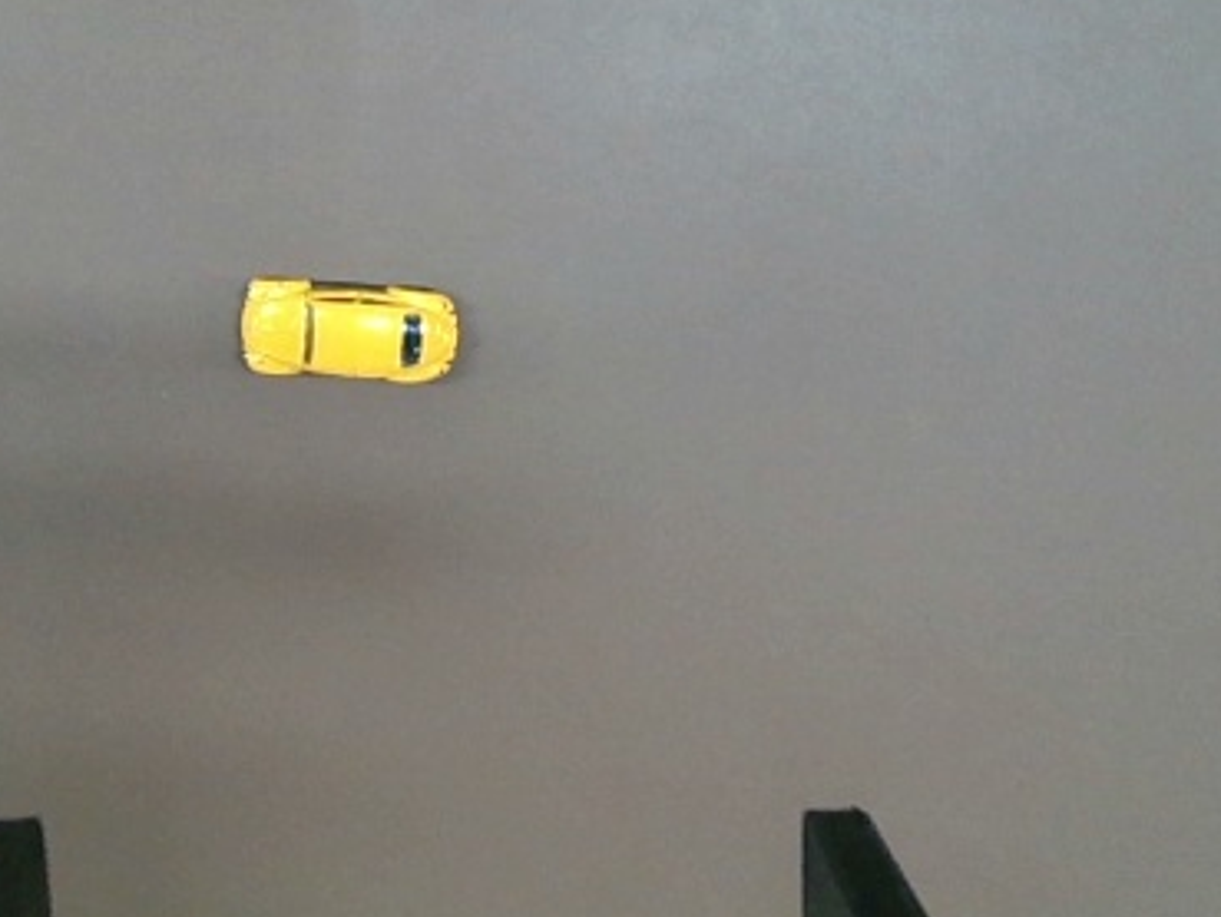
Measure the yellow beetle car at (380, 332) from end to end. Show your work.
Actual size ~ 10.4 cm
Edge pixels: (242, 323), (459, 338)
Size in pixels = sqrt((459 - 242)**2 + (338 - 323)**2) = 218 px
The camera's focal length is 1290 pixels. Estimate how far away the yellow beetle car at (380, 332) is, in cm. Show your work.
Distance from the camera = focal length * actual size / size in pixels = 1290 * 10.4 / 218 = 61.5 cm
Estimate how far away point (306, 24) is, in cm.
62.4
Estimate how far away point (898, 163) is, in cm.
62.3
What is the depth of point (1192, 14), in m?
0.605
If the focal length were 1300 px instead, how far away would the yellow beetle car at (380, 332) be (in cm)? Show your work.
Distance from the camera = focal length * actual size / size in pixels = 1300 * 10.4 / 218 = 62.0 cm
